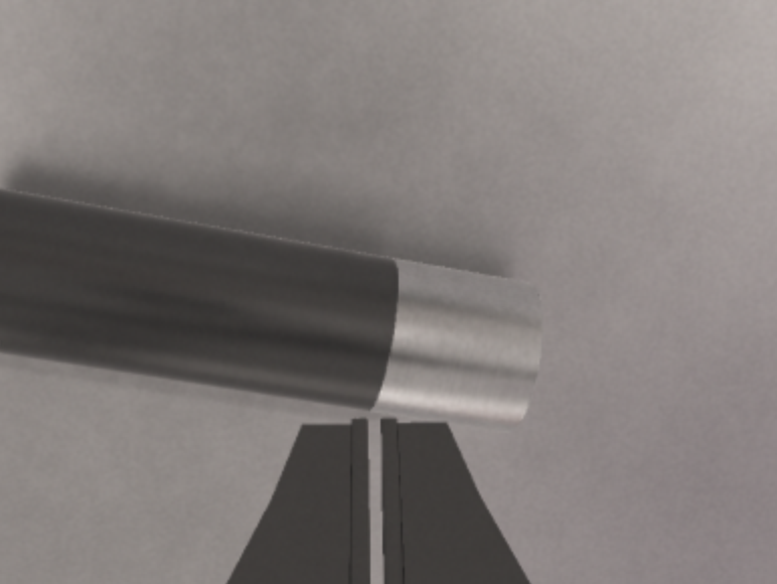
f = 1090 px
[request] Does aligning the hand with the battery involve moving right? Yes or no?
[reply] no
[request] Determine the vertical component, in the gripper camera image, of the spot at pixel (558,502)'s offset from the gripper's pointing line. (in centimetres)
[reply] For the arm to point straight at the spot at pixel (558,502), its up/down shift in the gripper's own frame is 4.3 centimetres down.
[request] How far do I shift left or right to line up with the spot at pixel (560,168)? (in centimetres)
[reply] Compared with the fingertips, the spot at pixel (560,168) sits off to the side by 2.4 centimetres to the right.
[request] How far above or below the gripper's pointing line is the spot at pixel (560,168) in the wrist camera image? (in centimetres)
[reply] In the eye-in-hand camera, the up/down gap between the gripper's aim and the spot at pixel (560,168) is 0.3 centimetres up.
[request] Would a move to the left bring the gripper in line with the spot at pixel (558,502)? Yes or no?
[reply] no
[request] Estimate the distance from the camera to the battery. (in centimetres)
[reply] Relative to the camera, the battery sits at a depth of 11.8 centimetres.
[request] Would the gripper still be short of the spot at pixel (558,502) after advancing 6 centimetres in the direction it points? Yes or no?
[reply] no
